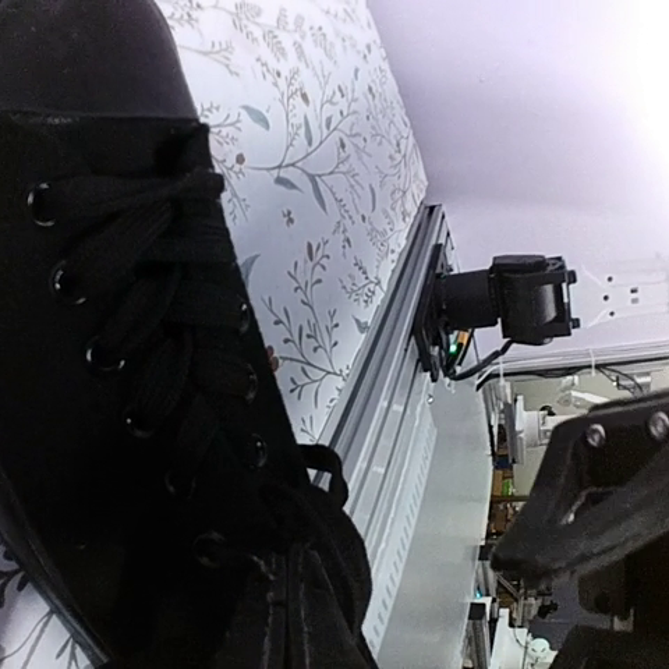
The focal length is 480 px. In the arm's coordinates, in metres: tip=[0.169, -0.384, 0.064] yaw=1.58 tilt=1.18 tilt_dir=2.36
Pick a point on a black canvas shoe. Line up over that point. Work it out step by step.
Black canvas shoe: at (81, 349)
Going straight down, the gripper lands at: (287, 568)
Offset right in the image ≈ -0.037 m
Offset up in the image ≈ 0.044 m
Image right, in the arm's axes = (cos(yaw), sin(yaw)) = (cos(1.58), sin(1.58)) = (-0.009, 1.000)
Image up, in the arm's axes = (-sin(yaw), cos(yaw)) = (-1.000, -0.009)
Move = offset right × image right + offset up × image up = -0.037 × (-0.009, 1.000) + 0.044 × (-1.000, -0.009) = (-0.044, -0.037) m
Goal = tip + move = (0.169, -0.384) + (-0.044, -0.037) = (0.125, -0.421) m
Length of the move = √((-0.044)² + (-0.037)²) = 0.057 m
Lined up before the move (within 0.02 m)? 0.057 ≥ 0.02, so no
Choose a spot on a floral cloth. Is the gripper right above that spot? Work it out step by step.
Floral cloth: at (294, 89)
Going straight down, the gripper lands at: (287, 568)
Offset right in the image ≈ 0.103 m
Offset up in the image ≈ 0.238 m
Image right, in the arm's axes = (cos(yaw), sin(yaw)) = (cos(1.58), sin(1.58)) = (-0.009, 1.000)
Image up, in the arm's axes = (-sin(yaw), cos(yaw)) = (-1.000, -0.009)
Move = offset right × image right + offset up × image up = 0.103 × (-0.009, 1.000) + 0.238 × (-1.000, -0.009) = (-0.239, 0.101) m
Goal = tip + move = (0.169, -0.384) + (-0.239, 0.101) = (-0.070, -0.283) m
Length of the move = √((-0.239)² + 0.101²) = 0.259 m
Lined up (within 0.02 m)? 0.259 ≥ 0.02, so no
